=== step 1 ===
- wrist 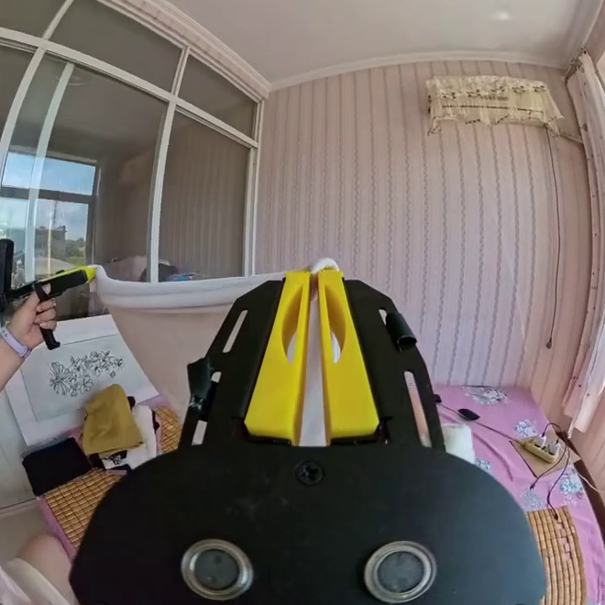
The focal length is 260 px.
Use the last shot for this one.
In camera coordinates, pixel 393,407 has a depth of 6 centimetres.
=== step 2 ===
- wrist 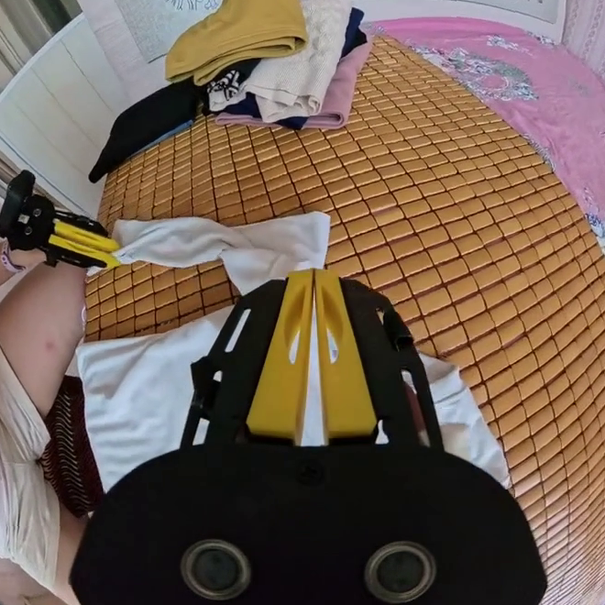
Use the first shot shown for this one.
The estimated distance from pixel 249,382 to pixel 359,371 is 3 centimetres.
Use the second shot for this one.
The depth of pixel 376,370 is 7 centimetres.
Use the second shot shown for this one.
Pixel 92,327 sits 38 centimetres from the camera.
